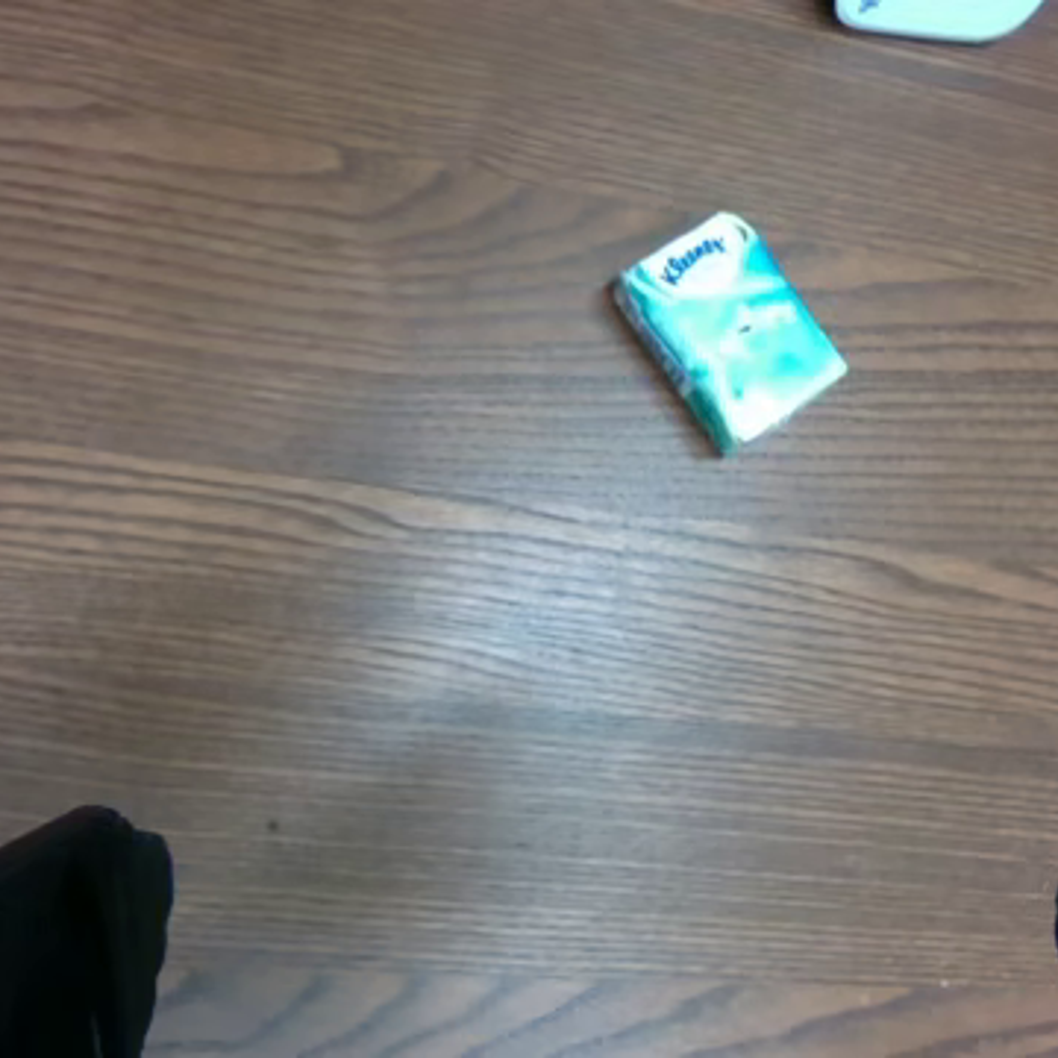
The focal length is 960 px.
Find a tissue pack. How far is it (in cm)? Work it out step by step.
Location: (727, 330)
Edges: (671, 245), (788, 418)
Apparent size = sqrt((788 - 671)**2 + (418 - 245)**2) = 209 px
Actual size ~ 7.4 cm
Distance from the camera = focal length * actual size / apparent size = 960 * 7.4 / 209 = 34.0 cm
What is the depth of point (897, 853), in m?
0.357
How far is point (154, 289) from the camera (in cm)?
32.3
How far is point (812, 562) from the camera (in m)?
0.364
